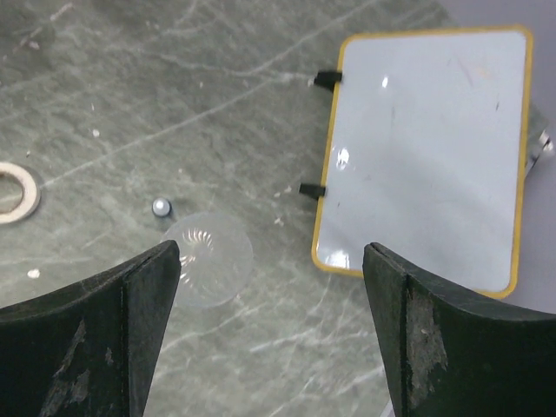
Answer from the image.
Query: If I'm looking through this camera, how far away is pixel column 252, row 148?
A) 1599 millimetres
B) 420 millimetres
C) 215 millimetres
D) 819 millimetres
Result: B)
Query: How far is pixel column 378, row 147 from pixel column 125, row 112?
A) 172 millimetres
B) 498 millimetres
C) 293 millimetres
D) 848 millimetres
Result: C)
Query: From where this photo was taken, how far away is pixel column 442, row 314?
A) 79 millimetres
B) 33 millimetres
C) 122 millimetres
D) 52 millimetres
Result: A)
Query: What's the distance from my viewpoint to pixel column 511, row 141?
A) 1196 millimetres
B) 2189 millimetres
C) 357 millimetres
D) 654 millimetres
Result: C)
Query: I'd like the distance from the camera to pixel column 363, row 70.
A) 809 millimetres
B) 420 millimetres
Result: B)
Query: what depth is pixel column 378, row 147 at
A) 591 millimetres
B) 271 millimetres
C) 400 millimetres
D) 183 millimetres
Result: C)
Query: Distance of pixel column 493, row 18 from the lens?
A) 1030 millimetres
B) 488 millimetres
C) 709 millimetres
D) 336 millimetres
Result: B)
